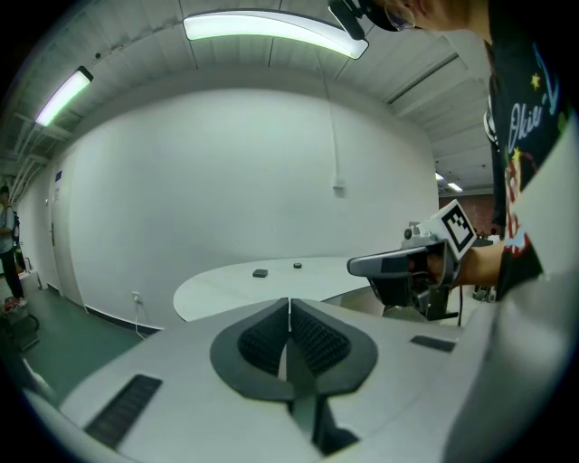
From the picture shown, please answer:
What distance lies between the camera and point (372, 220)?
1125 mm

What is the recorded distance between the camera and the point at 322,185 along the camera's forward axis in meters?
1.012

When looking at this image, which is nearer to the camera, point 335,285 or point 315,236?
point 335,285

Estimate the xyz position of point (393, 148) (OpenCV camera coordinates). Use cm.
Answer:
(114.7, -92.0, 114.9)

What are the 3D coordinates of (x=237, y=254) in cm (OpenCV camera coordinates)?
(-36.7, 16.2, 92.5)

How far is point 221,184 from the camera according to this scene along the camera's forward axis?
870 millimetres

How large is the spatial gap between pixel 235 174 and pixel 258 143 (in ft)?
0.972

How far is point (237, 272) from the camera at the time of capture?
0.710 meters

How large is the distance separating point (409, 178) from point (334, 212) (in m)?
1.155

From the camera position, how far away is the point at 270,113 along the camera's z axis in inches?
34.93

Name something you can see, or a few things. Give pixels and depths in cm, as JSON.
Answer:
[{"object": "table", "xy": [236, 290], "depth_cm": 51.7}]

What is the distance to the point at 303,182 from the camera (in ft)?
3.218

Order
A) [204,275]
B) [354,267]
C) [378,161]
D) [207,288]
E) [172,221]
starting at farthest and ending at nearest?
[378,161], [172,221], [204,275], [207,288], [354,267]

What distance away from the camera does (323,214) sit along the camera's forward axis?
102.7 centimetres

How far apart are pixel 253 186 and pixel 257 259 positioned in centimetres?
51.7

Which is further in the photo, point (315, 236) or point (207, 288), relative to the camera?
point (315, 236)

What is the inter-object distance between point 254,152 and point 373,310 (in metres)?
1.304

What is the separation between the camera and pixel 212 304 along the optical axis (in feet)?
1.332
